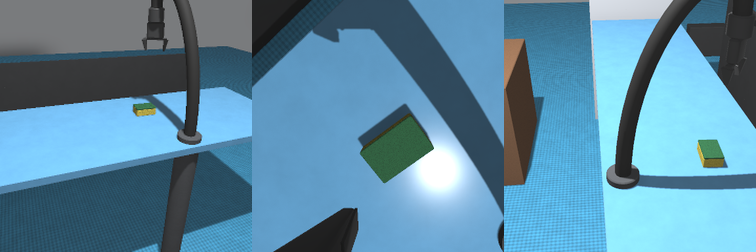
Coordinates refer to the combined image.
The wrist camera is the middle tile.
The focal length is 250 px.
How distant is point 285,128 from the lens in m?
0.39

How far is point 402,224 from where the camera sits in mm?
402

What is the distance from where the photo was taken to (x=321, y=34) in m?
0.36

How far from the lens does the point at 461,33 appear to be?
1.137 ft

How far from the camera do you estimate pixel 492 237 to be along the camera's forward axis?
392 millimetres

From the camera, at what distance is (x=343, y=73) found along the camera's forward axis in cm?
37.0

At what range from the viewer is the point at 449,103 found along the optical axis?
36.3 cm

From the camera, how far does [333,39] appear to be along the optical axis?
36.4 centimetres

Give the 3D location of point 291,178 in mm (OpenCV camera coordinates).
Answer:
(-132, 84, 404)
